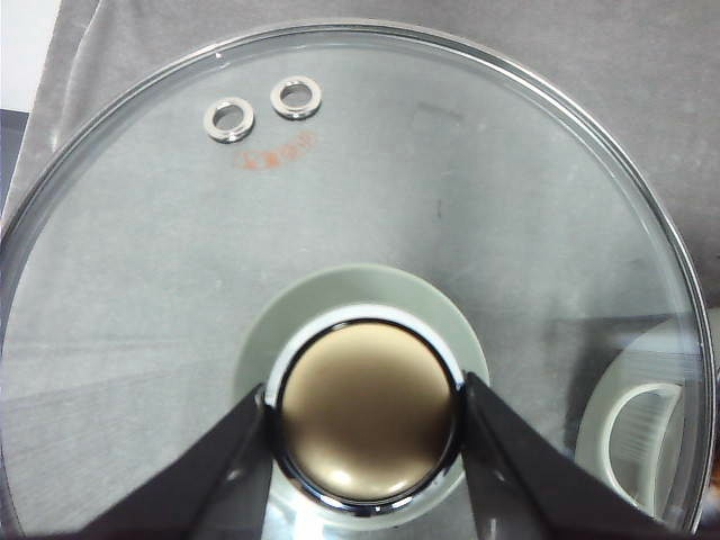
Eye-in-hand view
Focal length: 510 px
Measure the straight-line distance from the surface at (550,50) to the surface at (294,352). (in cm) Tell me briefly.
=> It's about 44.4 cm.
Measure how far the surface at (374,82) and the surface at (228,183) are from each other. (in cm) Tell me briefly.
=> My estimate is 14.6 cm.
Depth reading at the surface at (185,324), in cm? Tell me briefly.
=> It's roughly 42.2 cm from the lens.
How much distance lies between the surface at (532,320) and the surface at (194,416), point to point, in cm? Tell me briefly.
=> It's about 29.3 cm.
the surface at (550,50) further from lens than the surface at (294,352)
Write 1 for yes and 0 for no.
=> 1
